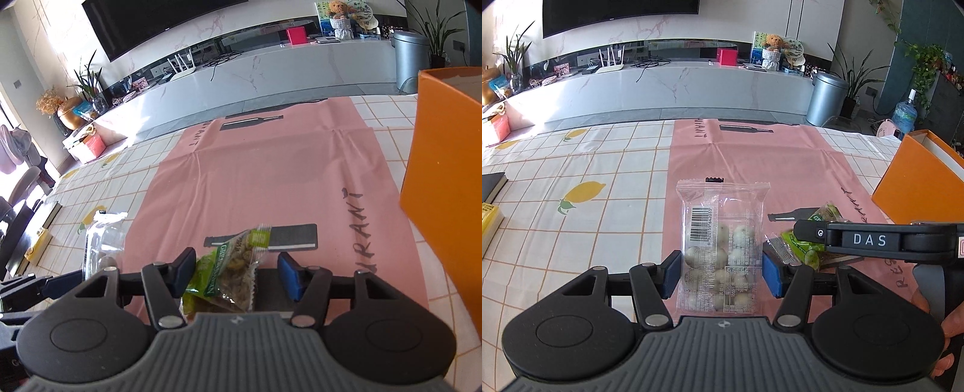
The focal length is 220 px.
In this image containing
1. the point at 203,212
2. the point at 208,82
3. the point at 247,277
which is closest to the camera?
the point at 247,277

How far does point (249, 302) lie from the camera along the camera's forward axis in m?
0.119

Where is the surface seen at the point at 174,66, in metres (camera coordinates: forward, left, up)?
(1.478, 0.503, 1.075)

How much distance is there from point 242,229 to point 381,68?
1566 millimetres

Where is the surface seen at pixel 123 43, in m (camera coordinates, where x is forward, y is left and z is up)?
(1.259, 0.912, 1.267)

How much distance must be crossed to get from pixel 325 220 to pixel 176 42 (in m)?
1.815

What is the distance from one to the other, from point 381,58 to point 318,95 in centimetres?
54.8

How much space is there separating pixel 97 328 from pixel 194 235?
0.159 m

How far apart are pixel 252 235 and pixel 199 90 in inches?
60.95

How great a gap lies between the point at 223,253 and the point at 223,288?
0.021 m

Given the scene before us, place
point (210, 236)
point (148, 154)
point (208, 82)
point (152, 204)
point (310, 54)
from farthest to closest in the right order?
point (208, 82) > point (310, 54) > point (148, 154) > point (152, 204) > point (210, 236)

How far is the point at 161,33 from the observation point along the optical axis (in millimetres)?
1297

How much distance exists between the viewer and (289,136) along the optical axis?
0.862 ft

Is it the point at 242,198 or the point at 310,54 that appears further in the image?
the point at 310,54

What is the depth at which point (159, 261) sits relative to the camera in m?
0.198

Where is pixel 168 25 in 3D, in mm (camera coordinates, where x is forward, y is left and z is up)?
(1167, 497, 1272)

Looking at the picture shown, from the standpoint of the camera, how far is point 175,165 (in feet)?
0.981

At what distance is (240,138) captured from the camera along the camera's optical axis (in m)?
0.295

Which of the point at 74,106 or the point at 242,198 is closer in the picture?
the point at 242,198

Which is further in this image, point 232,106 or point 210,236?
point 232,106

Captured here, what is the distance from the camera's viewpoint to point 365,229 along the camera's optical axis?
0.506ft

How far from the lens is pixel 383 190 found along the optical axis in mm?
170

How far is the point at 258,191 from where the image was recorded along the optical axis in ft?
0.716
